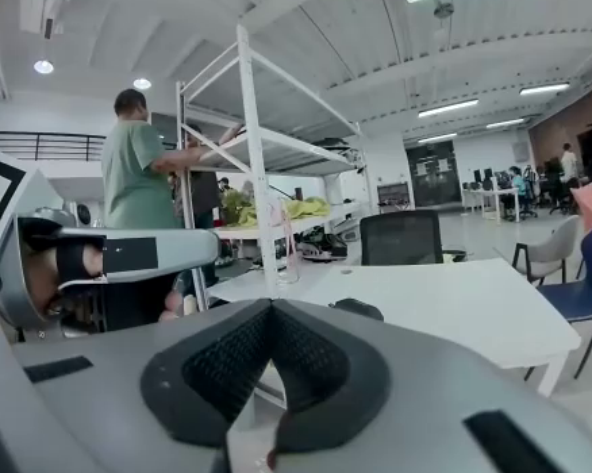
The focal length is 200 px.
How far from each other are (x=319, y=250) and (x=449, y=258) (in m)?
1.30

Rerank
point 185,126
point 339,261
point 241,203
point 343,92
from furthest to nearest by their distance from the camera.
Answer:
point 343,92 > point 339,261 > point 241,203 > point 185,126

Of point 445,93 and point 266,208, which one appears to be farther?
point 445,93

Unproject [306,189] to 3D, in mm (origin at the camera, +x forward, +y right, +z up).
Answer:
(5356, 286, 1238)

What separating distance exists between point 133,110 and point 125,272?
1352mm

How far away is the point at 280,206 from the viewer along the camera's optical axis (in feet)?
2.94

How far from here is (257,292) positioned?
119.0 cm

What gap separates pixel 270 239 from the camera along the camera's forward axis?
30.99 inches

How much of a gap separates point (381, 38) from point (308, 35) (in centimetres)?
92.5

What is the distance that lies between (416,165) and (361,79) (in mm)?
3602

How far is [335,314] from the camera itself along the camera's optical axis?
98mm

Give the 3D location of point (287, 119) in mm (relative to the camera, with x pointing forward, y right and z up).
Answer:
(1598, -59, 1020)

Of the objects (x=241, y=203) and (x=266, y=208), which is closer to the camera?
(x=266, y=208)

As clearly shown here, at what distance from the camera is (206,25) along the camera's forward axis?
3.677 feet

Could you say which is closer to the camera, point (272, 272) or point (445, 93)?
point (272, 272)

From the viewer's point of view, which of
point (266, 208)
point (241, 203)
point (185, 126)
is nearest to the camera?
point (266, 208)

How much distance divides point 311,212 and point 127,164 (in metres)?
1.05

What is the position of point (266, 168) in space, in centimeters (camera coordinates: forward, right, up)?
(166.7, -24.5, 58.5)

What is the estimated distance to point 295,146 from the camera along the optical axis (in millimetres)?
969

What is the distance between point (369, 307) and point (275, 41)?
2.60 m

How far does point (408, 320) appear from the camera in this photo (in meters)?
0.56

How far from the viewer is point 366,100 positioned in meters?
3.36

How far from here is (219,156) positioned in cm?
99.9
